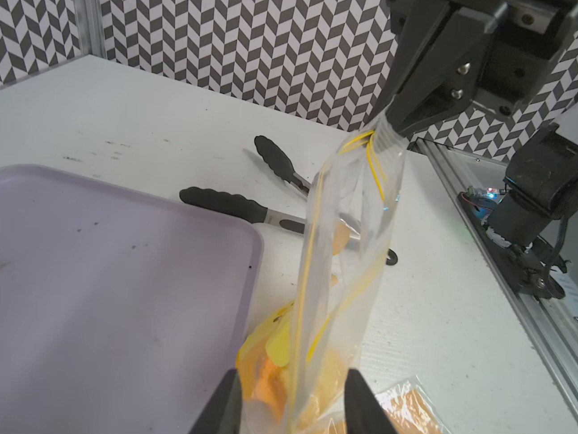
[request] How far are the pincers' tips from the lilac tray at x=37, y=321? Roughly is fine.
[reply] roughly 21 cm
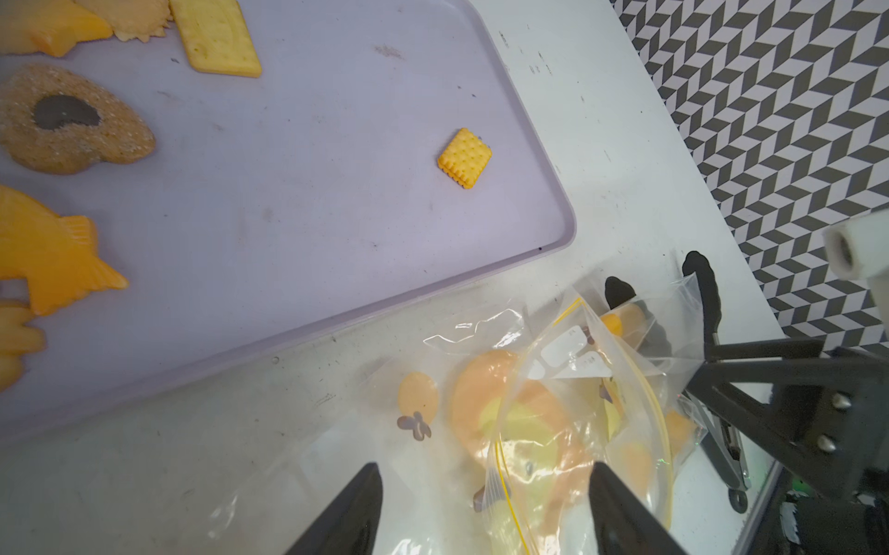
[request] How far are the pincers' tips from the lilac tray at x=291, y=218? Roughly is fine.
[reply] roughly 17 cm
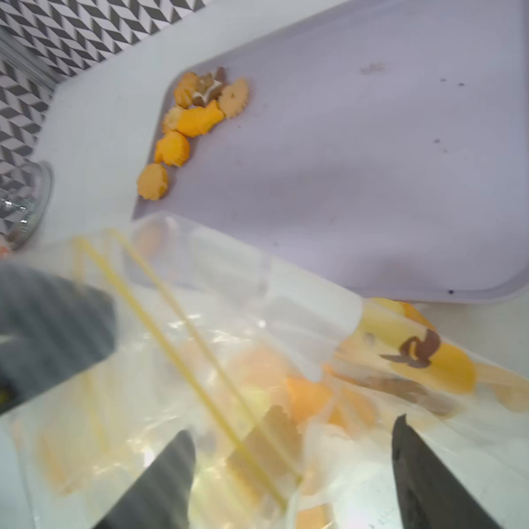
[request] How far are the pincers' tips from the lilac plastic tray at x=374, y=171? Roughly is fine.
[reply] roughly 20 cm
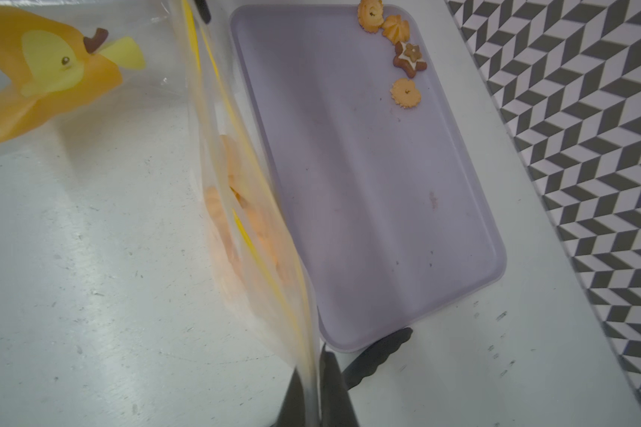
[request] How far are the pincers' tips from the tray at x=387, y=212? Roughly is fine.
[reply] roughly 27 cm
